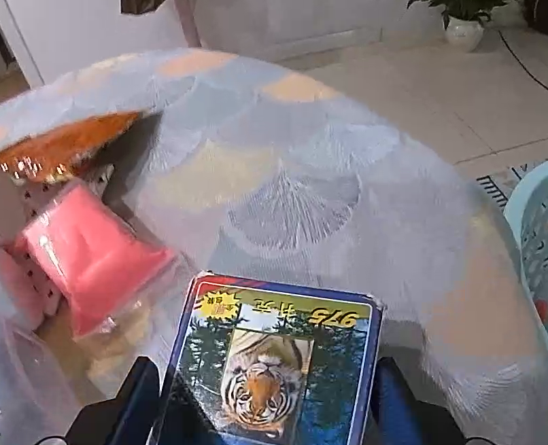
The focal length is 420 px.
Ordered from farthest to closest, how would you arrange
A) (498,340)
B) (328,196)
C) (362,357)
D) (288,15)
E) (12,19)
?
(288,15) → (12,19) → (328,196) → (498,340) → (362,357)

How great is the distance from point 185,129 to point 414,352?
0.560ft

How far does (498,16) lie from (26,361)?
2.482m

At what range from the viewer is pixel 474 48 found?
1698mm

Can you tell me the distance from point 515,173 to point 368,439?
0.680 m

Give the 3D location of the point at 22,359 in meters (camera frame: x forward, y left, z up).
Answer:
(0.116, 0.084, -0.044)

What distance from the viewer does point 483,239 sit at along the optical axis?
157 mm

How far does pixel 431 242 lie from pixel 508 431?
0.079 m

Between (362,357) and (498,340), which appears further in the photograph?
(498,340)

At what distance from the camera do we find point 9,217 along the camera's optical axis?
0.164 meters

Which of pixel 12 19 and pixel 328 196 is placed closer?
pixel 328 196

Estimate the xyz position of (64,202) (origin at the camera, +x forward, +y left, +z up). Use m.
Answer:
(0.170, 0.093, 0.010)

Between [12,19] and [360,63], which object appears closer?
[12,19]

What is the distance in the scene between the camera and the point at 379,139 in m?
0.201

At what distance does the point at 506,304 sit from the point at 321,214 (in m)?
0.084

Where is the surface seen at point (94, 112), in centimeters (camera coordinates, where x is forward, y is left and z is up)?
(26.9, 12.5, 8.0)

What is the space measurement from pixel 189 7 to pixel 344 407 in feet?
4.933

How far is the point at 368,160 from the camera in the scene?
192mm

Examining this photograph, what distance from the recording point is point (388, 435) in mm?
94

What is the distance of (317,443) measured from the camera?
0.098 meters

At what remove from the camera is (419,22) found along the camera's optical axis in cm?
180.2

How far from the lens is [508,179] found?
0.638 metres

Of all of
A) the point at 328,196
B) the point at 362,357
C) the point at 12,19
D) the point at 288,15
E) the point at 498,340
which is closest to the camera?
the point at 362,357
